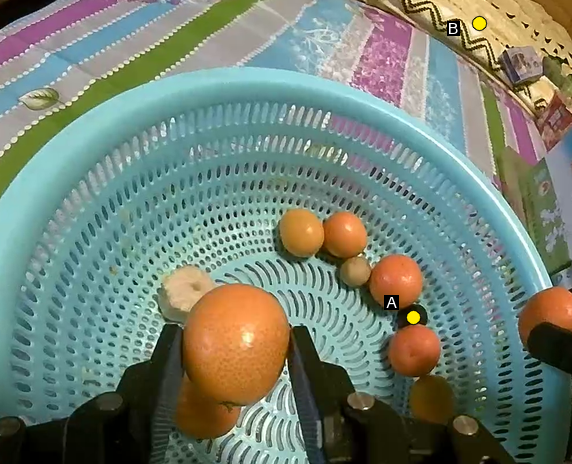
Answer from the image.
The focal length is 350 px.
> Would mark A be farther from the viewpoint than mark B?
no
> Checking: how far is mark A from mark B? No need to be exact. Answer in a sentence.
The distance separating mark A and mark B is roughly 33 in.
